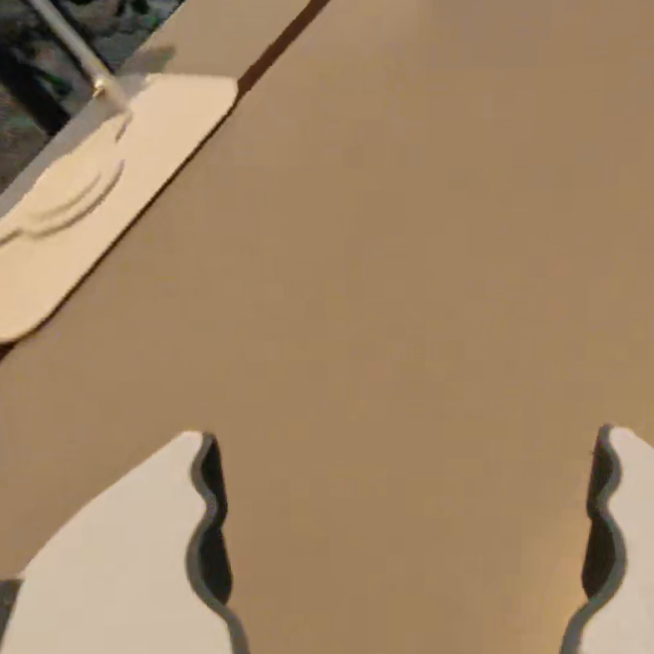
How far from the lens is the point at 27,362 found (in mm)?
408

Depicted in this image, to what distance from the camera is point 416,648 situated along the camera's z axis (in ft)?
0.631

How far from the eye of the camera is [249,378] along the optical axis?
0.314 m

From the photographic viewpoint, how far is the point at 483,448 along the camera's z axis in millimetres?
231

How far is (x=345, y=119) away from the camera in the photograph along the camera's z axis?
16.38 inches

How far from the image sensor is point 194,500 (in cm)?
10.1

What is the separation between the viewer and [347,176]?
37.9cm
